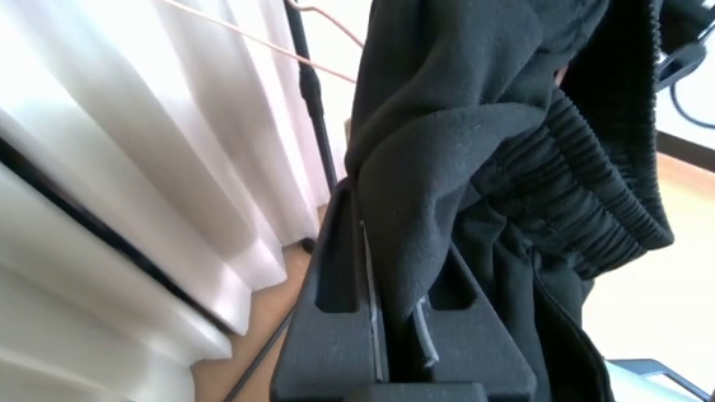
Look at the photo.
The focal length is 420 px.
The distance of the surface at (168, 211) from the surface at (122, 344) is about twelve inches.
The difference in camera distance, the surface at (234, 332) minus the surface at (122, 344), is fourteen inches.
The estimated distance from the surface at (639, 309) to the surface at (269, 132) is forty-four inches.
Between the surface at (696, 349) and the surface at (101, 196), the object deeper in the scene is the surface at (696, 349).
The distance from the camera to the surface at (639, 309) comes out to forty-six inches.
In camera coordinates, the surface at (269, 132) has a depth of thirty-seven inches.
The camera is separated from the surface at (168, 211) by thirty-two inches.
